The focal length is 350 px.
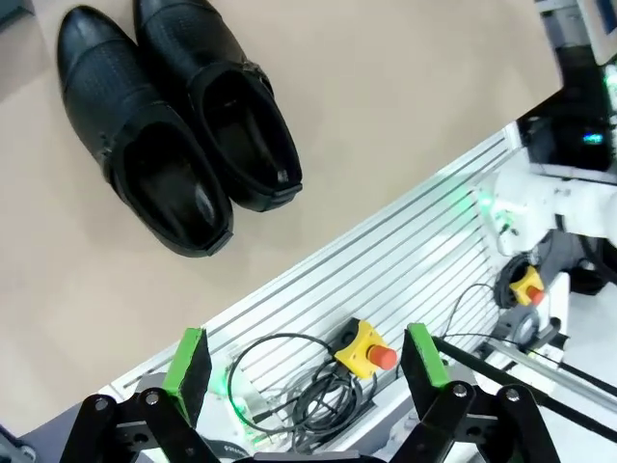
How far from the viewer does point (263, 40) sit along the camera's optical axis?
1.086ft

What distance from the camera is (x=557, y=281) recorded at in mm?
875

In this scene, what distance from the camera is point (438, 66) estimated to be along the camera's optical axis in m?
0.435

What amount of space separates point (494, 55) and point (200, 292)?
583 mm

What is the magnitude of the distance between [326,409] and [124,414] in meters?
0.612

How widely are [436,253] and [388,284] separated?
13.1 centimetres

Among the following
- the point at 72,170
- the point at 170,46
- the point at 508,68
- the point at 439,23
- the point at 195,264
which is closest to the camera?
the point at 170,46

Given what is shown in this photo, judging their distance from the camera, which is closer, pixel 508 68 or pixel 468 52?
pixel 468 52

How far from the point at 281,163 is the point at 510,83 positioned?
1.632 ft

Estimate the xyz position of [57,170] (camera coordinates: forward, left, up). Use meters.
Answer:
(0.269, 0.239, 0.063)

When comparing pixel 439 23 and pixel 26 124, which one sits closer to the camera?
pixel 26 124

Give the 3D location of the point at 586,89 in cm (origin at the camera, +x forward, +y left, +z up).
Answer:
(108.7, -123.0, 65.2)

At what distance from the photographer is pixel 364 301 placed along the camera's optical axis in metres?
0.617

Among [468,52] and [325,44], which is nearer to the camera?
[325,44]

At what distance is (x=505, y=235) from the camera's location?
70.7cm

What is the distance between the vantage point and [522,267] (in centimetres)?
78.4

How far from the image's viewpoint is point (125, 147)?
21.4 centimetres

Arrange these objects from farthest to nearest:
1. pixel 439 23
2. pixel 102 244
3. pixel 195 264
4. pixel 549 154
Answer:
pixel 549 154 > pixel 439 23 > pixel 195 264 > pixel 102 244

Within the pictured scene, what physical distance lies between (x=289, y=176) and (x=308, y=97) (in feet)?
0.450

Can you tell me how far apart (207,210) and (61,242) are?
16.9cm

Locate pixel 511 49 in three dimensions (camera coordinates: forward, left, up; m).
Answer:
(0.504, -0.376, 0.346)

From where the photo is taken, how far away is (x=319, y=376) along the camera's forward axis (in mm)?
602

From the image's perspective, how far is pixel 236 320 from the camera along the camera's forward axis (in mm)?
518
